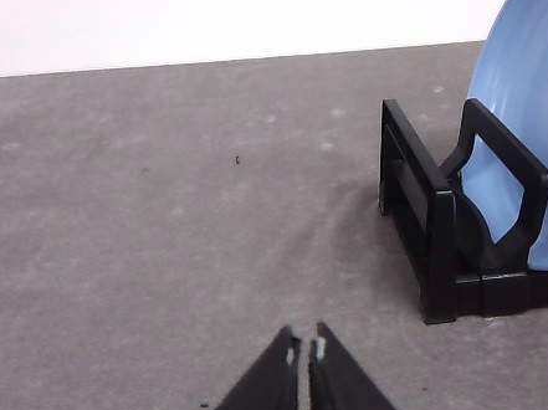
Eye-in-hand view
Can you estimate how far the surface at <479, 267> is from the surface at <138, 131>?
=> 0.364 m
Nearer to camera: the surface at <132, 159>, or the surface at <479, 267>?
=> the surface at <479, 267>
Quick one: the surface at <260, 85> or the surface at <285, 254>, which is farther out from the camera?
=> the surface at <260, 85>
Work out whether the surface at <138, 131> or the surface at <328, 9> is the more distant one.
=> the surface at <328, 9>
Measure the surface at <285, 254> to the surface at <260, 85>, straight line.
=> 0.317 m
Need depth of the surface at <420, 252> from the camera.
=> 0.301 m
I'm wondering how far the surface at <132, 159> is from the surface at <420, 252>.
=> 0.279 m
